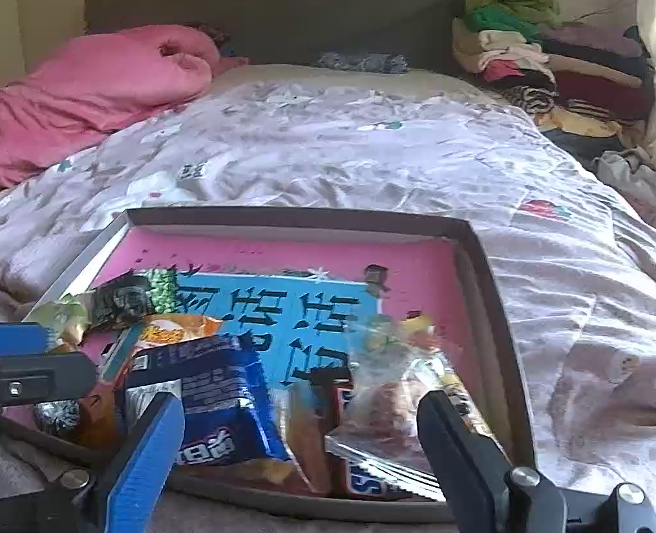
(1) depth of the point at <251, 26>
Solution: About 172.5 centimetres
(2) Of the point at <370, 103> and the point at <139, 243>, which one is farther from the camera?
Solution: The point at <370, 103>
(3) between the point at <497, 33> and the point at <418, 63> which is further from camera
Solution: The point at <418, 63>
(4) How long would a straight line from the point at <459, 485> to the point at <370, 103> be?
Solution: About 84.1 centimetres
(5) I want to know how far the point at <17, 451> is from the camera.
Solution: About 15.3 centimetres
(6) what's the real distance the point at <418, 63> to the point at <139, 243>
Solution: About 182.8 centimetres
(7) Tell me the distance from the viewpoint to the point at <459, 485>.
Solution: About 7.7 centimetres
